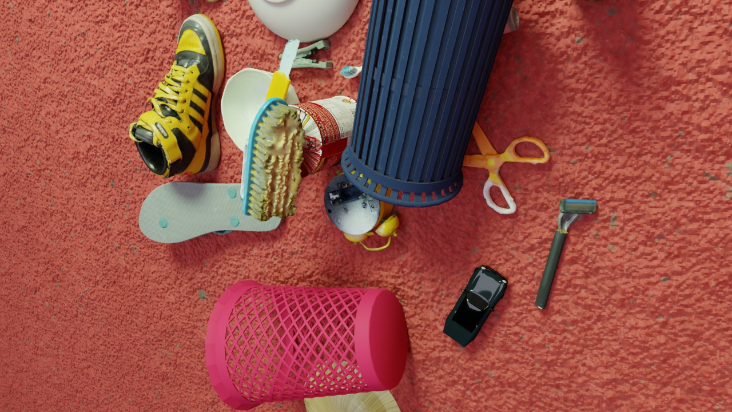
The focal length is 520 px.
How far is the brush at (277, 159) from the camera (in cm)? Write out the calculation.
Opposite edges: (279, 98), (267, 220)
True span across the line of sight ~ 13.8 cm
Apparent span = sqrt((279 - 267)**2 + (220 - 98)**2) = 123 px
Distance from the camera = focal length * true span / apparent span = 520 * 13.8 / 123 = 58.3 cm
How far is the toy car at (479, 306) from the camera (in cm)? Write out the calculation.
Opposite edges: (496, 271), (455, 340)
True span across the line of sight ~ 10.1 cm
Apparent span = sqrt((496 - 455)**2 + (340 - 271)**2) = 80 px
Distance from the camera = focal length * true span / apparent span = 520 * 10.1 / 80 = 65.7 cm
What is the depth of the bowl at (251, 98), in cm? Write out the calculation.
Opposite edges: (232, 141), (293, 87)
True span across the line of sight ~ 11.1 cm
Apparent span = sqrt((293 - 232)**2 + (141 - 87)**2) = 81 px
Distance from the camera = focal length * true span / apparent span = 520 * 11.1 / 81 = 71.3 cm
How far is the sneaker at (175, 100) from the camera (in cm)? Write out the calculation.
Opposite edges: (189, 16), (180, 174)
True span across the line of sight ~ 22.8 cm
Apparent span = sqrt((189 - 180)**2 + (174 - 16)**2) = 158 px
Distance from the camera = focal length * true span / apparent span = 520 * 22.8 / 158 = 75.0 cm
